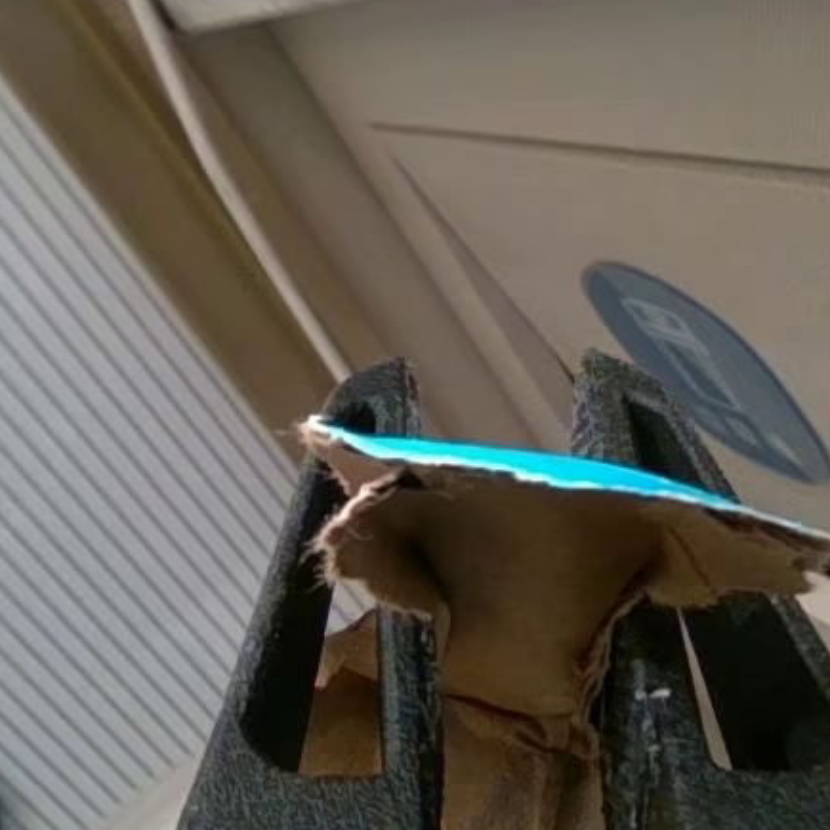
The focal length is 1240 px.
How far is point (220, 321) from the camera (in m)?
0.61
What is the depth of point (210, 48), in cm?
51.4
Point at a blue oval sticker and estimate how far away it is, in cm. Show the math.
Location: (672, 334)
Endpoints: (600, 261), (820, 481)
Size in the image = sqrt((820 - 600)**2 + (481 - 261)**2) = 311 px
Physical size ~ 9.2 cm
Distance from the camera = focal length * physical size / size in the image = 1240 * 9.2 / 311 = 36.7 cm
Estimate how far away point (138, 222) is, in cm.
59.0
